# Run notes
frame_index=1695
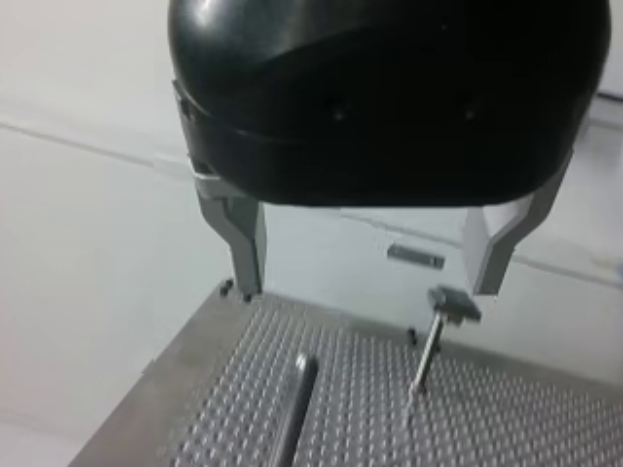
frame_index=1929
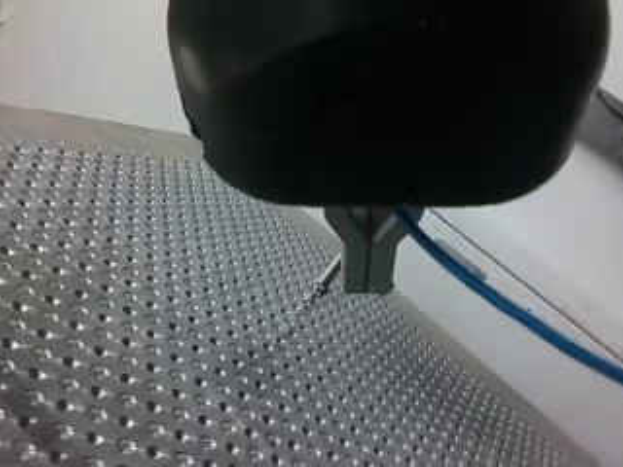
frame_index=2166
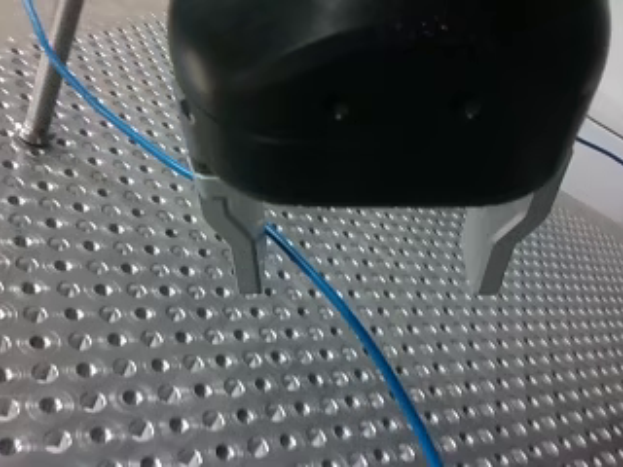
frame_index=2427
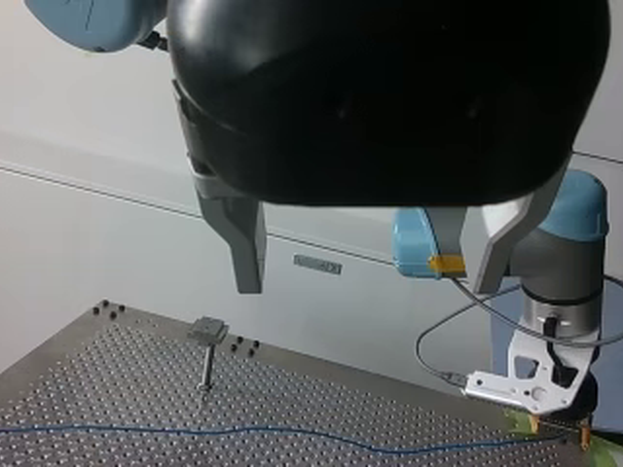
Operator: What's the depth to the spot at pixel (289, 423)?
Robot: 0.8 metres
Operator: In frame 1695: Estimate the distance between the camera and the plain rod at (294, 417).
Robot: 0.3 metres
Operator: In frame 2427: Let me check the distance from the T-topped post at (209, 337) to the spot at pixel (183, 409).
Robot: 0.1 metres
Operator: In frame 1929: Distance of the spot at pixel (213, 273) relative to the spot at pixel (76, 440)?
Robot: 0.2 metres
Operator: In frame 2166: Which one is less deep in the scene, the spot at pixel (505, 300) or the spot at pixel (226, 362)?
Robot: the spot at pixel (226, 362)
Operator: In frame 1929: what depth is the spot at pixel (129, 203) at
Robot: 0.5 metres
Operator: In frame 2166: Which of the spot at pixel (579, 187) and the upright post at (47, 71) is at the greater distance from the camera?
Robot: the spot at pixel (579, 187)
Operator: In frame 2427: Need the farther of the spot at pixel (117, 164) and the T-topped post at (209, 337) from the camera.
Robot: the spot at pixel (117, 164)
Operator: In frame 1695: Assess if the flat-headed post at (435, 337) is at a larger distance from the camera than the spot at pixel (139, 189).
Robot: no
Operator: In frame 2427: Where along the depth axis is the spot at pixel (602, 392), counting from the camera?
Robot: 1.0 metres
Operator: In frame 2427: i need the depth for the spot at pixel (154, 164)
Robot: 1.7 metres
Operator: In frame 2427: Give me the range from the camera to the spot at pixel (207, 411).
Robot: 0.8 metres
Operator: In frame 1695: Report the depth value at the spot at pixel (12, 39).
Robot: 1.4 metres
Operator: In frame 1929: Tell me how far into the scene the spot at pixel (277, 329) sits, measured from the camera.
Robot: 0.4 metres
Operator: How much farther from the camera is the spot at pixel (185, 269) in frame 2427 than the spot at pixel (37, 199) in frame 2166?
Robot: 1.2 metres
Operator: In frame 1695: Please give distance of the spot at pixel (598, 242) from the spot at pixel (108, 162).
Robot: 1.1 metres
